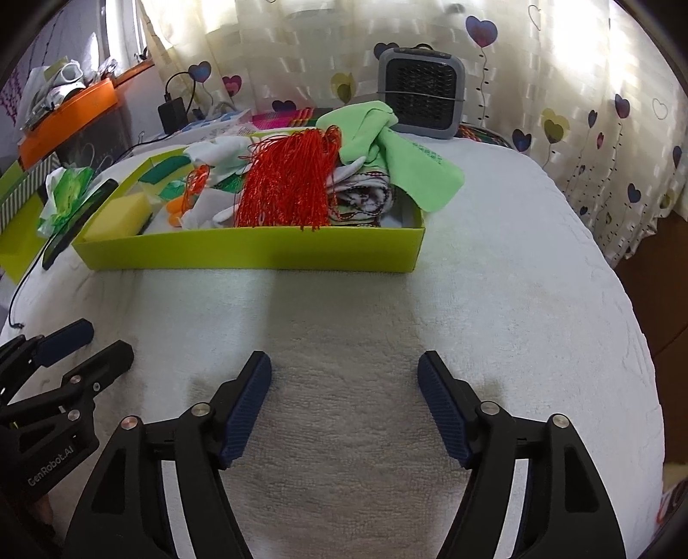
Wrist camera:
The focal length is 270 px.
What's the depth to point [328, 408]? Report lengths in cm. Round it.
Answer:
I'd estimate 11cm.
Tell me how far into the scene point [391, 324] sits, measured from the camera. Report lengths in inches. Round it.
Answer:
That's 5in.
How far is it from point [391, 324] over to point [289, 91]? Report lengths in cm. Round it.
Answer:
Around 48cm, point to point.
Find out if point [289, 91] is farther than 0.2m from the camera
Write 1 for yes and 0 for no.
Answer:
1
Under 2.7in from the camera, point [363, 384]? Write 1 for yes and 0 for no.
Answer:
0
